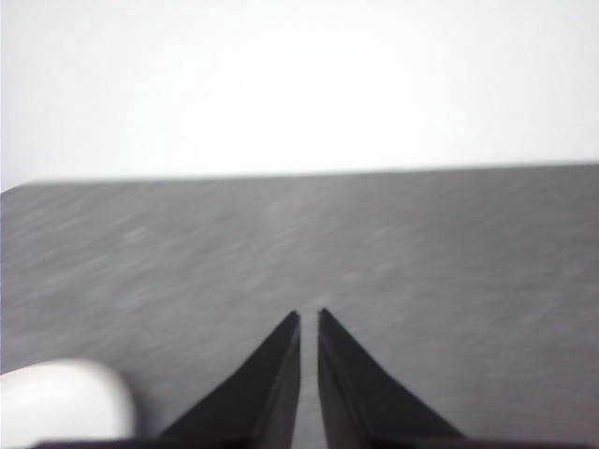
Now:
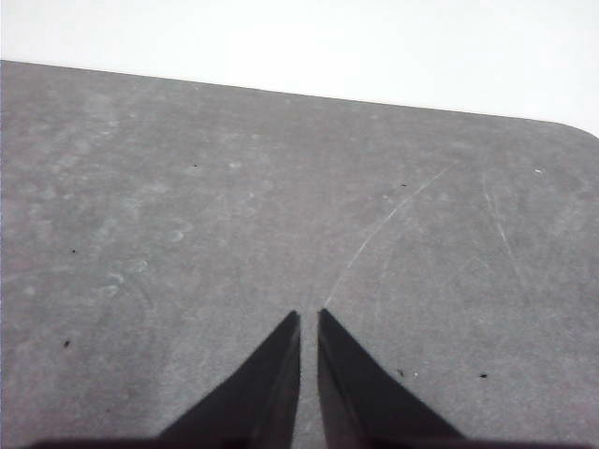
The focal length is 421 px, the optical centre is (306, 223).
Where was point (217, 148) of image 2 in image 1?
[378, 245]
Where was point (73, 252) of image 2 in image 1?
hidden
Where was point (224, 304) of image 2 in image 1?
hidden
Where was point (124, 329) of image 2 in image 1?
hidden
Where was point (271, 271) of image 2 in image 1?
[440, 382]
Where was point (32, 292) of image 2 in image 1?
hidden
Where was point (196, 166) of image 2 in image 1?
[363, 267]
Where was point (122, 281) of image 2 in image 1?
hidden
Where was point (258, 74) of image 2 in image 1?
[405, 157]
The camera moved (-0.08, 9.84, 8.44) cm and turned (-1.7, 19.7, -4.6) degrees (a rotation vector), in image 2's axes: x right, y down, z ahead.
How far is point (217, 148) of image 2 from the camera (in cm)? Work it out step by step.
Same point in image 1: (378, 245)
Lens distortion: small
With the camera's turn undone = (378, 245) rotated by (1.7, -19.7, 4.6) degrees = (230, 232)
Shift in y = 232 - 148 = 84 px
Pixels from centre = 232 - 223 = 9 px
Depth = (focal length · move down - pixels from centre · move ahead) / shift = (421 · 9.84 - 9 · 8.44) / 84 = (4142.64 - 75.96) / 84 = 4066.68 / 84 = 48.4 cm
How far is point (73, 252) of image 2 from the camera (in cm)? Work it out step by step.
Same point in image 1: hidden, so can't triangulate
Estimated depth ≈ 30.8 cm
